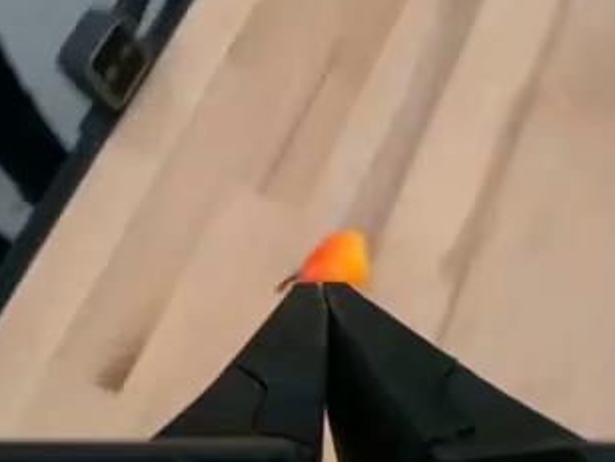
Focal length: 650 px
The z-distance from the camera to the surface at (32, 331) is 36.6 cm.
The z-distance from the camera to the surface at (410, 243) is 35.1 cm.
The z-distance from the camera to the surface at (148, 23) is 44.4 cm.
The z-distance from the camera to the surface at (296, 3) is 42.6 cm.
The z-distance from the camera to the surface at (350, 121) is 38.6 cm.
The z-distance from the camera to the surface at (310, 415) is 6.4 cm.
